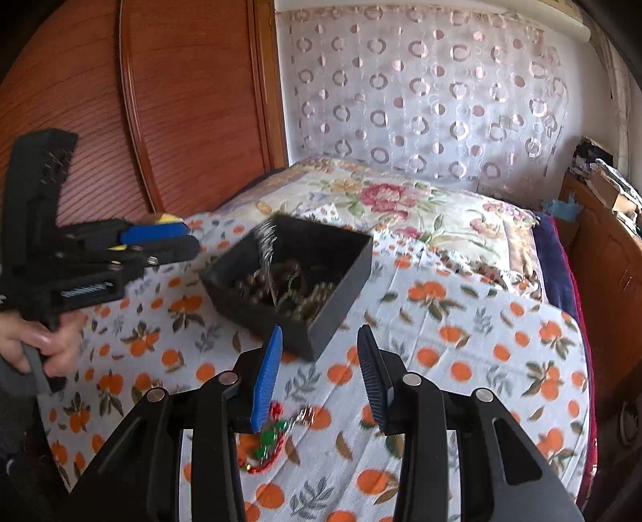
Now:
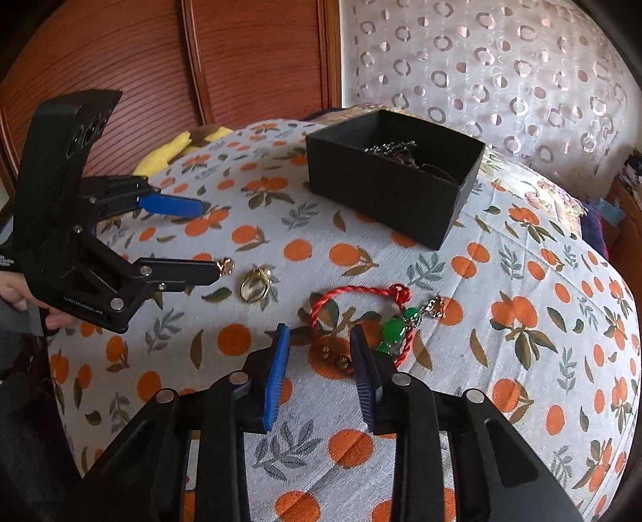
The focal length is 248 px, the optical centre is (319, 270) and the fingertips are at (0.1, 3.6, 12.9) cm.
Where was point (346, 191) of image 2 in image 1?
[237, 317]
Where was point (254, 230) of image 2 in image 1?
[176, 353]
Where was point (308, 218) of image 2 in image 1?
[214, 342]
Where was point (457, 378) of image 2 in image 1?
[322, 470]
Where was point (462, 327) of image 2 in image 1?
[329, 430]
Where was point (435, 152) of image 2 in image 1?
[325, 250]
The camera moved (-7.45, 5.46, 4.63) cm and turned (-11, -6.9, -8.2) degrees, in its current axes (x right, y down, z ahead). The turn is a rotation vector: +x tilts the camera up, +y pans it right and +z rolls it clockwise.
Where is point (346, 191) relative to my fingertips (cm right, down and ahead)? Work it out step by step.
Same point in image 1: (237, 317)
Lens distortion: too large to triangulate
Depth by eye ≈ 19.1 cm
Right of the camera ≈ 2.2 cm
Down from the camera ≈ -6.4 cm
Offset = (right, down, depth) − fingertips = (2.2, -6.4, 19.1) − (0.1, 3.6, 12.9) = (2.1, -10.0, 6.2) cm
Between the fingers? no
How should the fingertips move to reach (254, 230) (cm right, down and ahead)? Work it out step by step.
Same point in image 1: (176, 353)
Lens distortion: too large to triangulate
Depth by eye ≈ 19.4 cm
Right of the camera ≈ -5.3 cm
Down from the camera ≈ -3.2 cm
Offset = (right, down, depth) − fingertips = (-5.3, -3.2, 19.4) − (0.1, 3.6, 12.9) = (-5.4, -6.8, 6.5) cm
Between the fingers? no
